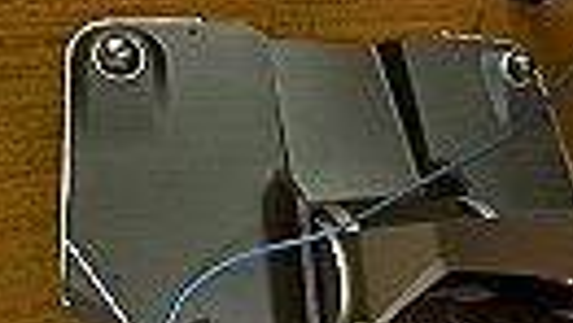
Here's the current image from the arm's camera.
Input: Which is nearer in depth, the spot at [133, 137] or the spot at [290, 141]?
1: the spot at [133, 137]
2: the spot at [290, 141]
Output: 1
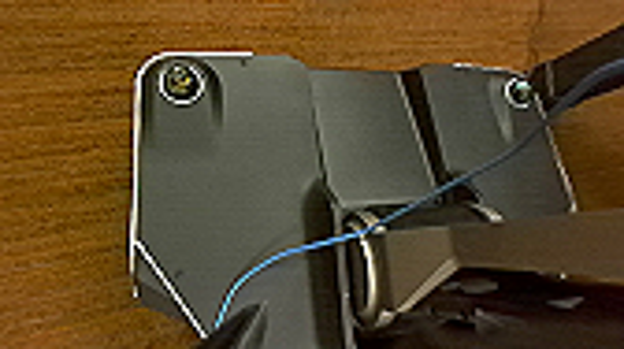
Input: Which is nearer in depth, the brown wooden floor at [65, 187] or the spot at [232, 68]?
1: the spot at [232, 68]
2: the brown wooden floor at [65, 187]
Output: 1
